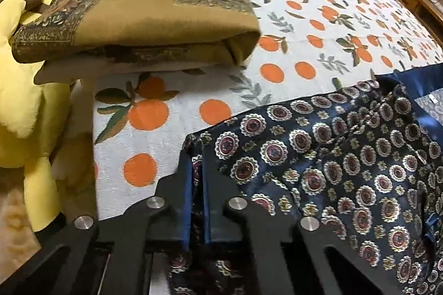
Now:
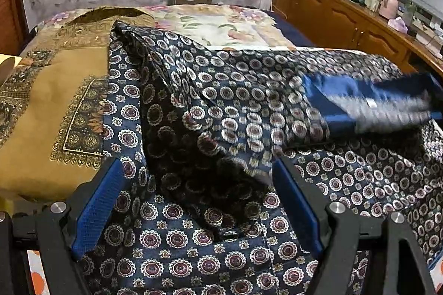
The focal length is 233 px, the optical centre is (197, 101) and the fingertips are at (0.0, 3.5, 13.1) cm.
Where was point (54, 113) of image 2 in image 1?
out of view
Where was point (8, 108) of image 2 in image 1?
out of view
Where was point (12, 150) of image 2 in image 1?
[112, 6]
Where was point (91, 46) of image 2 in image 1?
out of view
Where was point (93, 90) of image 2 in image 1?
out of view
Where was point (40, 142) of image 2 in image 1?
out of view
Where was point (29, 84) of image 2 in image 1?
out of view
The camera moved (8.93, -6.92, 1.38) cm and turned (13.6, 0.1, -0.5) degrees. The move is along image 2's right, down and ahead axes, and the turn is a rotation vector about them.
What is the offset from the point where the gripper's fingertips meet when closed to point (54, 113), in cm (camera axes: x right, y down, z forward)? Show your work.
Same point in image 1: out of view, so can't triangulate
Depth by eye ≈ 16.7 cm
Right of the camera ≈ -11.9 cm
Down from the camera ≈ 1.0 cm
From the fingertips = (right, down, depth) - fingertips = (-11.9, 1.0, 16.7) - (0.0, 3.5, 13.1) = (-11.9, -2.5, 3.6) cm
Between the fingers? no
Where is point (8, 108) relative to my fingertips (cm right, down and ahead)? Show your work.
Same point in image 1: out of view, so can't triangulate
Depth by eye ≈ 17.0 cm
Right of the camera ≈ -18.3 cm
Down from the camera ≈ 0.6 cm
From the fingertips = (right, down, depth) - fingertips = (-18.3, 0.6, 17.0) - (0.0, 3.5, 13.1) = (-18.3, -2.9, 3.9) cm
Between the fingers? no
